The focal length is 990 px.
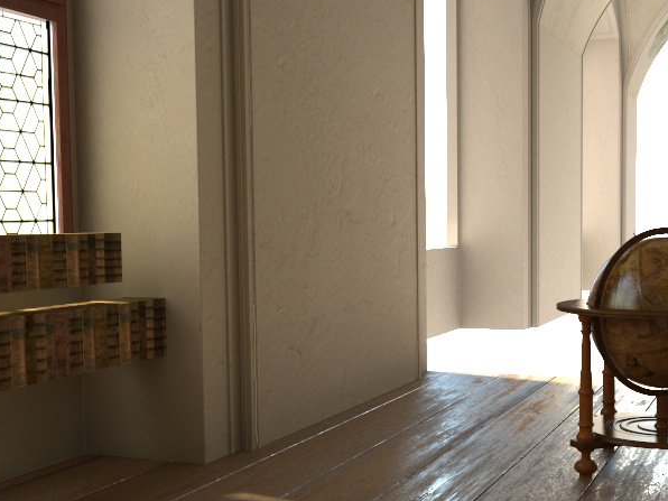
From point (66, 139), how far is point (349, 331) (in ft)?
8.92

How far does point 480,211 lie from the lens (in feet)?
44.4

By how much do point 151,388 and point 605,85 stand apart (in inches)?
638

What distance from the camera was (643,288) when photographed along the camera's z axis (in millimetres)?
5460

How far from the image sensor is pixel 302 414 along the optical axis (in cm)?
719

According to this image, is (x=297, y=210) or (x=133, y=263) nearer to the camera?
(x=133, y=263)

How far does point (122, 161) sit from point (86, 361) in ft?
4.58

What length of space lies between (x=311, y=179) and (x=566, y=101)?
900 cm

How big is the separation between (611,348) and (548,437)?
1274 mm

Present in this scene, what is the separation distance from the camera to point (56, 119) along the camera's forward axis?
250 inches

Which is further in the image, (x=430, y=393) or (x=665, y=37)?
(x=665, y=37)

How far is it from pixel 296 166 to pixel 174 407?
1926 mm

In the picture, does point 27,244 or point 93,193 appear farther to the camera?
point 93,193

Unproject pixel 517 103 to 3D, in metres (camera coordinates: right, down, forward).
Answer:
(2.46, -1.97, 13.26)

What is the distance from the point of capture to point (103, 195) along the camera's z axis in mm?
6455

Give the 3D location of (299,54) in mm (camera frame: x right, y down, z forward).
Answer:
(-237, -1391, 7167)

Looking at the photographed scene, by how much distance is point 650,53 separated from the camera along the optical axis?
834 inches

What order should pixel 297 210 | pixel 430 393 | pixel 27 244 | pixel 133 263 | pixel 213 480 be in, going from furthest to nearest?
pixel 430 393 > pixel 297 210 > pixel 133 263 > pixel 213 480 > pixel 27 244

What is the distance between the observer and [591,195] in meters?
20.6

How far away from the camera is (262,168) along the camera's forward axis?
21.9 feet

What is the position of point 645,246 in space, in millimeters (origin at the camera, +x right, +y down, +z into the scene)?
(1810, -28, 5667)

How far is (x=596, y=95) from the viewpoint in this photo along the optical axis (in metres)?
20.5

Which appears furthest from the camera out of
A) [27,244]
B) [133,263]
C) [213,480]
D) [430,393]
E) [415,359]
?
[415,359]
